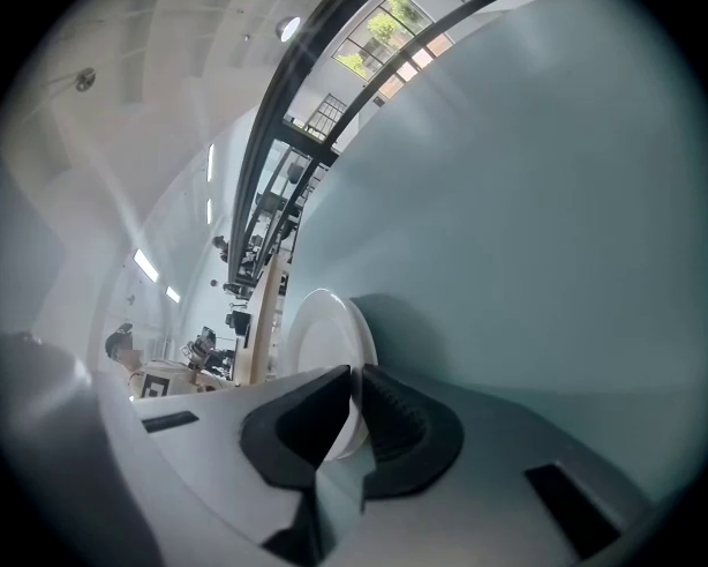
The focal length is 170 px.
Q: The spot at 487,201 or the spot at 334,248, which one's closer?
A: the spot at 487,201
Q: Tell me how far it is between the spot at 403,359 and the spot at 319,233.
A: 25.5cm
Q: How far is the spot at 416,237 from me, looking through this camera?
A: 12.2cm
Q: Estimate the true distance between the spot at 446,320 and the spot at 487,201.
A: 7.4cm
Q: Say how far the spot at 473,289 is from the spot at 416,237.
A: 5.8cm
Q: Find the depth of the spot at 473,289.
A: 8.1cm
